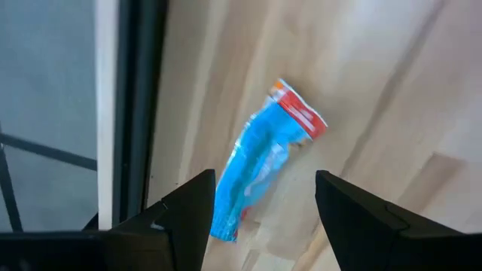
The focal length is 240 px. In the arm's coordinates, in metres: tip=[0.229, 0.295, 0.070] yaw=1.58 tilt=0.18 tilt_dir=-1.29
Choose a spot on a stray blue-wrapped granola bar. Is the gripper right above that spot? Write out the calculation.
Stray blue-wrapped granola bar: at (287, 123)
Where the gripper would land: (272, 143)
Gap right in the image ≈ 0.008 m
Gap up in the image ≈ 0.014 m
Image right, in the arm's axes = (cos(yaw), sin(yaw)) = (cos(1.58), sin(1.58)) = (-0.009, 1.000)
Image up, in the arm's axes = (-sin(yaw), cos(yaw)) = (-1.000, -0.009)
Move = gap right × image right + gap up × image up = 0.008 × (-0.009, 1.000) + 0.014 × (-1.000, -0.009) = (-0.014, 0.008) m
New position = tip + move = (0.229, 0.295) + (-0.014, 0.008) = (0.215, 0.303) m
Distance to move = √((-0.014)² + 0.008²) = 0.016 m
Lined up (within 0.02 m)? 0.016 < 0.02, so yes
